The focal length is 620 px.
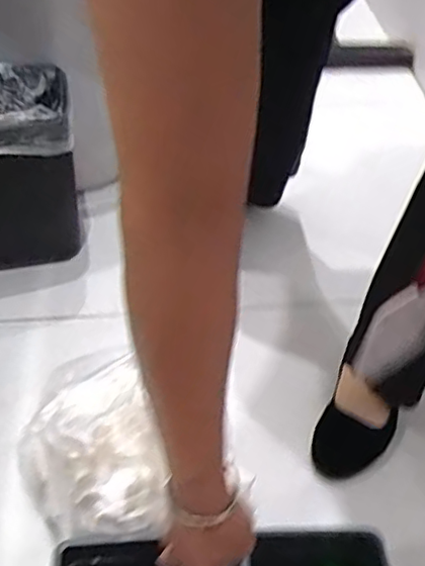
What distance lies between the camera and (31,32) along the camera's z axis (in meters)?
0.922

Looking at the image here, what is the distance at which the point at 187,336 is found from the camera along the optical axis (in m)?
0.341

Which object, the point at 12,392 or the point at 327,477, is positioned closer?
the point at 327,477

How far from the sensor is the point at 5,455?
0.777 meters

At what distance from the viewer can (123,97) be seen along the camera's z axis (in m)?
0.288

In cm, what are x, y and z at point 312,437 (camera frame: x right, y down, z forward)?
(12.6, 19.6, 77.3)

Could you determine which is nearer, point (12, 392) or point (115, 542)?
point (115, 542)

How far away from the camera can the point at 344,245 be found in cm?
142.0

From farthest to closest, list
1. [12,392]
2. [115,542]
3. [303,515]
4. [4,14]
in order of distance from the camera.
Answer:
[4,14]
[12,392]
[303,515]
[115,542]

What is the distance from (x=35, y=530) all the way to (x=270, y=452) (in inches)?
11.62

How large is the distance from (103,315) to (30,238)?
15.7 centimetres

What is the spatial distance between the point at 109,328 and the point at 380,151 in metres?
0.809

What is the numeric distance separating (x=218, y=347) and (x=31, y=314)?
60.6 cm

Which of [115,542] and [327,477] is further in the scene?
[327,477]

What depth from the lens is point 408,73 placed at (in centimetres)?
140.7

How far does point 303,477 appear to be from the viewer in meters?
0.744

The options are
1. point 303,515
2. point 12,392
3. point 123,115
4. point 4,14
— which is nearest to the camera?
point 123,115

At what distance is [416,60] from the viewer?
140.3 centimetres

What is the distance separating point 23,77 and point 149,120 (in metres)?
0.696

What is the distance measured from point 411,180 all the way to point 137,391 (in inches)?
41.42

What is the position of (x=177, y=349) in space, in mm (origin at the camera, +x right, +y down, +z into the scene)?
(-19, 37, 342)

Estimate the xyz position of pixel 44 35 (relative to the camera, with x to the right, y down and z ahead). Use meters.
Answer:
(-0.238, -0.348, 0.920)

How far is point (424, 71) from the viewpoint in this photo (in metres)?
1.400
